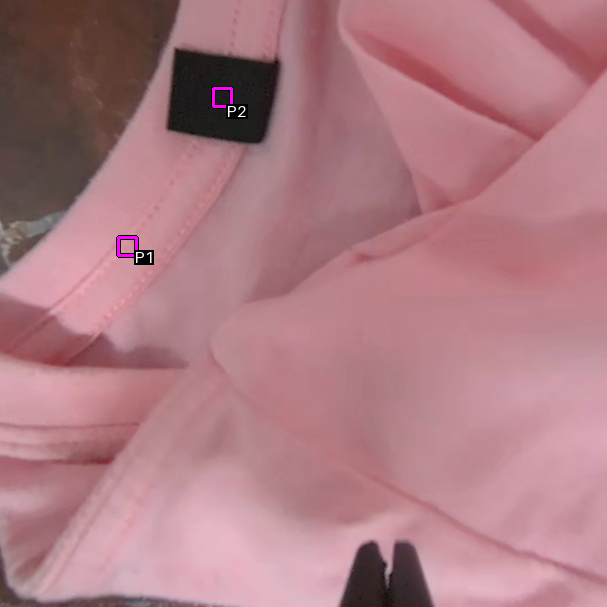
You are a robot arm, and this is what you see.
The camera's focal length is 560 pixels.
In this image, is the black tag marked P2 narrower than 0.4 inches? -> No.
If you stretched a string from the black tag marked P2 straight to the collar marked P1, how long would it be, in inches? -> Around 1.5 inches.
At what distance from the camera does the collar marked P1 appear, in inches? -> Around 4.8 inches.
